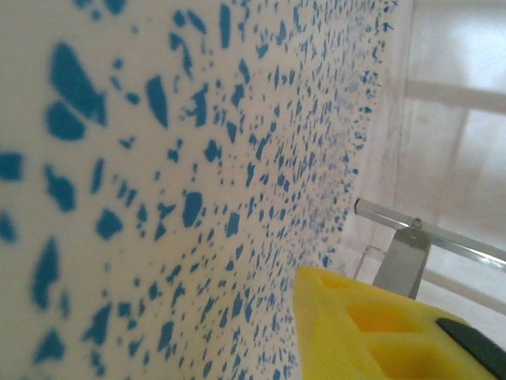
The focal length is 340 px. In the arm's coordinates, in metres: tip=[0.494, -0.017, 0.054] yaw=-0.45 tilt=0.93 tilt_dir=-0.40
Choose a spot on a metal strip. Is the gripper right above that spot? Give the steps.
Metal strip: pixel (485, 254)
Where the gripper would land: (142, 230)
Gap right in the image ≈ 0.237 m
Gap up in the image ≈ -0.110 m
Image right, in the arm's axes = (cos(yaw), sin(yaw)) = (cos(-0.45), sin(-0.45)) = (0.900, -0.435)
Image up, in the arm's axes = (-sin(yaw), cos(yaw)) = (0.435, 0.900)
Move = gap right * image right + gap up * image up = 0.237 * (0.900, -0.435) + (-0.110) * (0.435, 0.900) = (0.165, -0.202) m
Goal = tip + move = (0.494, -0.017) + (0.165, -0.202) = (0.659, -0.219) m
Length of the move = sqrt(0.165^2 + (-0.202)^2) = 0.261 m
Lined up (within 0.02 m)? 0.261 >= 0.02, so no
